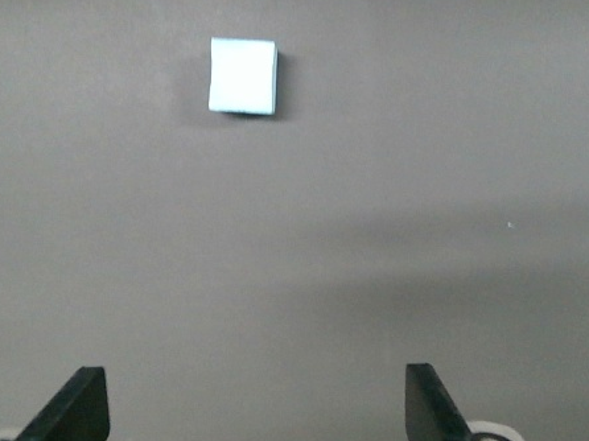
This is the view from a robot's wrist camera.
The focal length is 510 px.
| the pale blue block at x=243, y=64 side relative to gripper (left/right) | left |
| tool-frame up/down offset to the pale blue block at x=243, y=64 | up: 163 mm |
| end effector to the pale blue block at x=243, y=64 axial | 312 mm |
